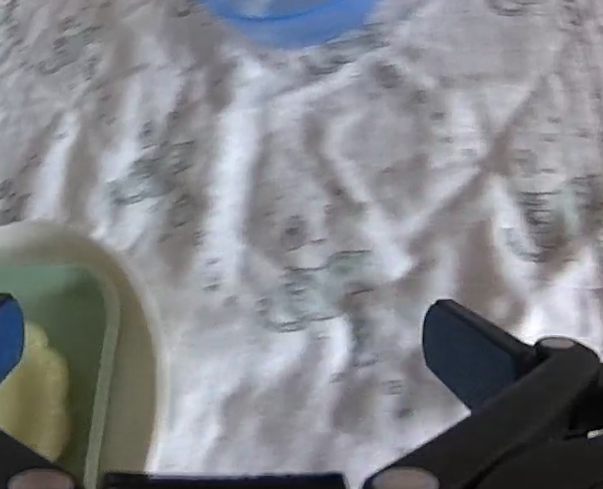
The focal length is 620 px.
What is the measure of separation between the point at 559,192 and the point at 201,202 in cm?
15.8

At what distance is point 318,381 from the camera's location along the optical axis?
0.23 meters

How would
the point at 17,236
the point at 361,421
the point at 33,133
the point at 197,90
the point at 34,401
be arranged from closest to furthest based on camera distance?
the point at 361,421 → the point at 34,401 → the point at 17,236 → the point at 197,90 → the point at 33,133

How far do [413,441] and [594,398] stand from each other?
0.448ft

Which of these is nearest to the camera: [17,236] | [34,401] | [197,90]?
[34,401]

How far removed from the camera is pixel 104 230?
0.951ft

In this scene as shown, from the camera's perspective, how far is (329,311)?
24.4 centimetres

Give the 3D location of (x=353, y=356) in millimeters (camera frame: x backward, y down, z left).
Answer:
(-234, 43, -20)

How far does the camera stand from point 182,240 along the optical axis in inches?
10.84

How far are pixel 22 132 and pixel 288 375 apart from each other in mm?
233

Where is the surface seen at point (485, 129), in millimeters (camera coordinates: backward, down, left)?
(-261, -48, -82)

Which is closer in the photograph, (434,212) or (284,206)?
(434,212)

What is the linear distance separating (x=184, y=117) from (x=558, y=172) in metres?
0.18

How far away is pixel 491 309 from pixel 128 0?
29.7 cm

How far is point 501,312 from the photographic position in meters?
0.22

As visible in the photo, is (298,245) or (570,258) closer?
(570,258)

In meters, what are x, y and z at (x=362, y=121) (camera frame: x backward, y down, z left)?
(-0.279, -0.056, -0.028)

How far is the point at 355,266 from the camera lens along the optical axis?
249 mm

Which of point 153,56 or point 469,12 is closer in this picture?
point 469,12

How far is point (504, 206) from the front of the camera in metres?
0.24

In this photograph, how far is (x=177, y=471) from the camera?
22.9 cm

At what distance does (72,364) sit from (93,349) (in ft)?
0.05

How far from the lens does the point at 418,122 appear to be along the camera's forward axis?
27.1cm
